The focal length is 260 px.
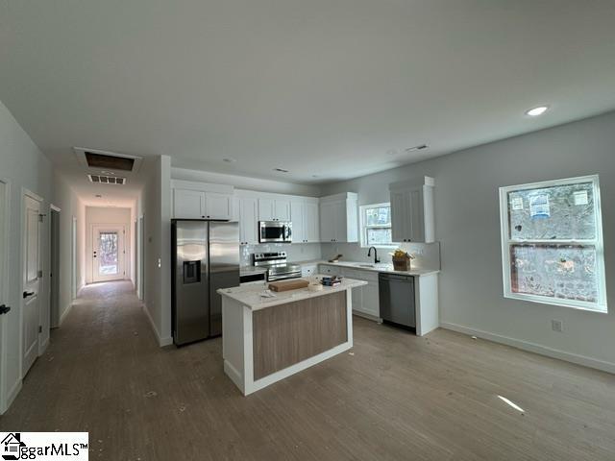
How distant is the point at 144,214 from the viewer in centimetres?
547

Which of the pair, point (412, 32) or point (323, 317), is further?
point (323, 317)

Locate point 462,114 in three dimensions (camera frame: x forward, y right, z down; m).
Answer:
(2.77, 1.64, -1.23)

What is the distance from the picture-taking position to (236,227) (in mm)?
4316

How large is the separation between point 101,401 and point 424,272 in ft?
14.0

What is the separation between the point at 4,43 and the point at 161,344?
3.59 meters

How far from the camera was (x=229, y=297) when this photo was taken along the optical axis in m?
2.83

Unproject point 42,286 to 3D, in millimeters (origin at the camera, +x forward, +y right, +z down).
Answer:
(3699, -3740, 794)

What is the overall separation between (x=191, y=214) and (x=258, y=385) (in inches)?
110

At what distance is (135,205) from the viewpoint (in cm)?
781

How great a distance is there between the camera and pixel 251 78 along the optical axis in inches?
80.9

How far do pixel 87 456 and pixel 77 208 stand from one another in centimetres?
731

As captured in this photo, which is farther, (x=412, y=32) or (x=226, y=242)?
(x=226, y=242)

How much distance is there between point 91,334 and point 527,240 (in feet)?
22.1

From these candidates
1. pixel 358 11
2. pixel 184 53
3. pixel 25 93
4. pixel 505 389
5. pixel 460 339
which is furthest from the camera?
pixel 460 339

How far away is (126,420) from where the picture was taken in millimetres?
2252

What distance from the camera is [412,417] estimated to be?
2236 mm

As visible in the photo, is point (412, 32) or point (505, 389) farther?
point (505, 389)

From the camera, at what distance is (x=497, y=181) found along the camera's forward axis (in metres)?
3.66

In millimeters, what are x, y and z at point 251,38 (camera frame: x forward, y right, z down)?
(1645, -353, -1204)

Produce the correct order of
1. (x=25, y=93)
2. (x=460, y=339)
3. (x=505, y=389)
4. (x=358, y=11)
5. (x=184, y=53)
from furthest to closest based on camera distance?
(x=460, y=339) > (x=505, y=389) > (x=25, y=93) > (x=184, y=53) > (x=358, y=11)

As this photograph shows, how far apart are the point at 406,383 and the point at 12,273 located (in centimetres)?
415

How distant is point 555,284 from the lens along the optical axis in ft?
10.8
